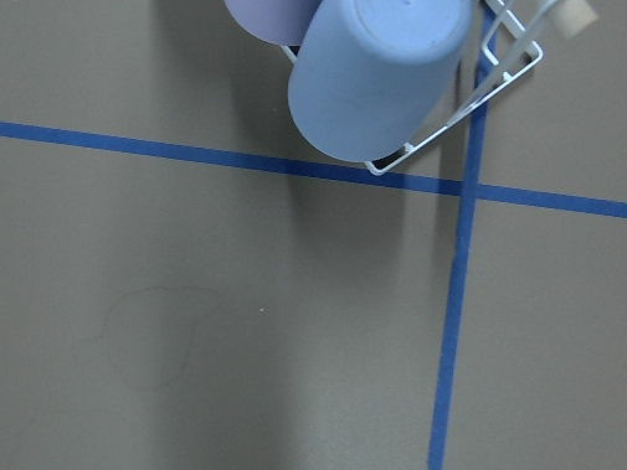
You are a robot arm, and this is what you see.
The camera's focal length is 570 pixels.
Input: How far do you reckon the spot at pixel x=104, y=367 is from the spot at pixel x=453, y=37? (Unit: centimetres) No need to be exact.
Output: The distance is about 30 centimetres.
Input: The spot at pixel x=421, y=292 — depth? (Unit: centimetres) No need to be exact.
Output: Around 38 centimetres.
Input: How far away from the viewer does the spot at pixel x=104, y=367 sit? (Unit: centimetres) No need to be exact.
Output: Looks like 38 centimetres.
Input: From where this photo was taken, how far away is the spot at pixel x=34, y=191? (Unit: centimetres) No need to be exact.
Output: About 39 centimetres from the camera.
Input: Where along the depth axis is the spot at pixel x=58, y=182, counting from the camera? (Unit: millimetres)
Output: 388 millimetres or so.
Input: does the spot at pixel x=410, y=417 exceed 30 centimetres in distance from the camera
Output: Yes.
